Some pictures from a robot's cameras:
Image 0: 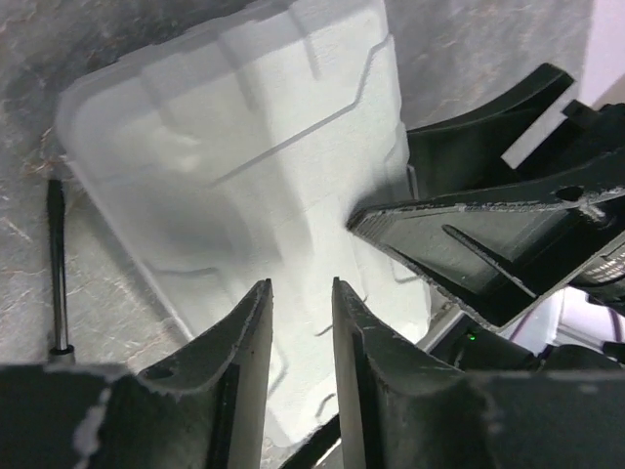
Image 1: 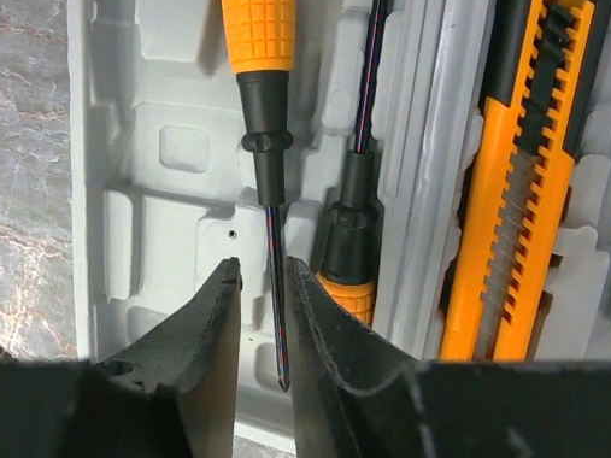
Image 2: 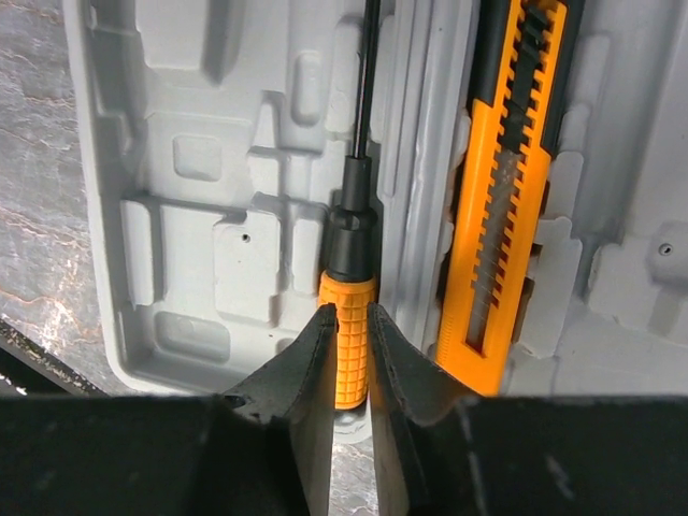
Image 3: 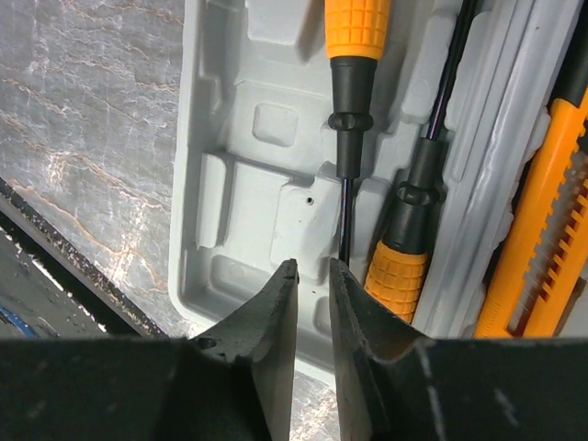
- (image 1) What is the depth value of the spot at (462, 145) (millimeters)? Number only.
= 145
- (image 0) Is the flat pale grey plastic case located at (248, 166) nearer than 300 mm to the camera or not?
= Yep
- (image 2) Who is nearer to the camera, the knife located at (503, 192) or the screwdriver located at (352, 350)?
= knife
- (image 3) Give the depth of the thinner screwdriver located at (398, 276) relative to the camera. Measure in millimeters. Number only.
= 145
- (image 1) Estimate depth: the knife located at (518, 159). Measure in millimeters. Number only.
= 148
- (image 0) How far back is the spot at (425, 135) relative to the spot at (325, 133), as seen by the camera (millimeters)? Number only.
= 63
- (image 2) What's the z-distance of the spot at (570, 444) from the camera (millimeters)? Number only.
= 31
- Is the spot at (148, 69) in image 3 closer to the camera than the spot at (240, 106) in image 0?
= Nope
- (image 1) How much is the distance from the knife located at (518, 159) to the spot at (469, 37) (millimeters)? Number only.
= 36
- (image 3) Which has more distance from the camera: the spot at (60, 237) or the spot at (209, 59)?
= spot at (60, 237)
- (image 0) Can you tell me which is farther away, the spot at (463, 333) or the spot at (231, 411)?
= spot at (463, 333)
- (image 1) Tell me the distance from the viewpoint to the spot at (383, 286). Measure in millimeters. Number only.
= 163
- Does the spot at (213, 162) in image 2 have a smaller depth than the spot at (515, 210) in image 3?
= Nope
